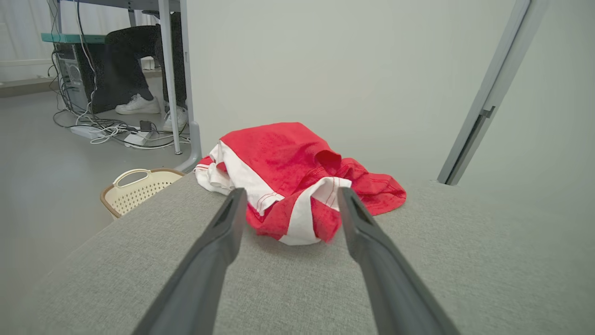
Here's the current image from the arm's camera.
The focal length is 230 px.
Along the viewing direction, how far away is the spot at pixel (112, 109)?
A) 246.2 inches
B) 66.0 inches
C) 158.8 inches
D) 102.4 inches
B)
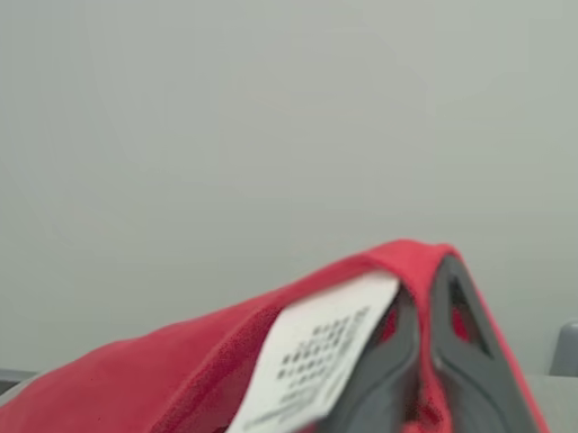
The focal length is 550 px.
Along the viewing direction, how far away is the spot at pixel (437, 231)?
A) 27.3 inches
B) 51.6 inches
A)
